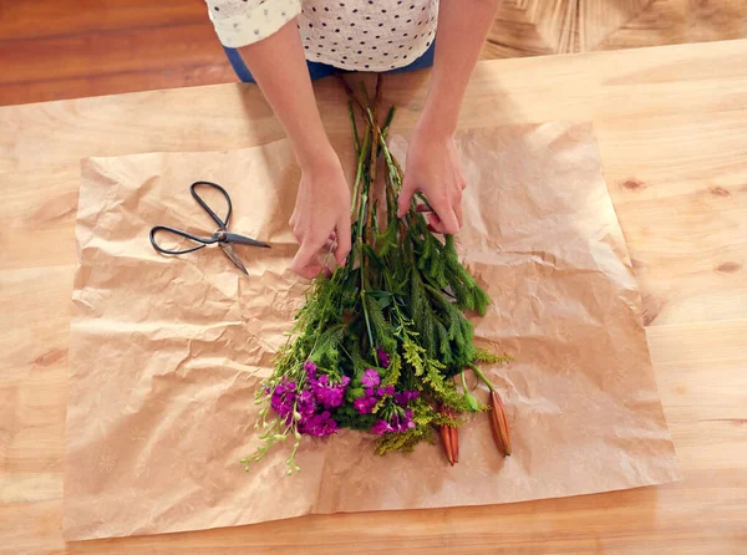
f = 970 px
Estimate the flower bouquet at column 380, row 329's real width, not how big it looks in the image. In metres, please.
About 0.29 m.
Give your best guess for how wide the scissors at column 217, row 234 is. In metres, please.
About 0.09 m.
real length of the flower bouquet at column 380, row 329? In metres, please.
About 0.51 m.
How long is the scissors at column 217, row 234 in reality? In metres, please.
About 0.17 m.
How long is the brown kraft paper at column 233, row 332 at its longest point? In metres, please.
About 0.80 m.
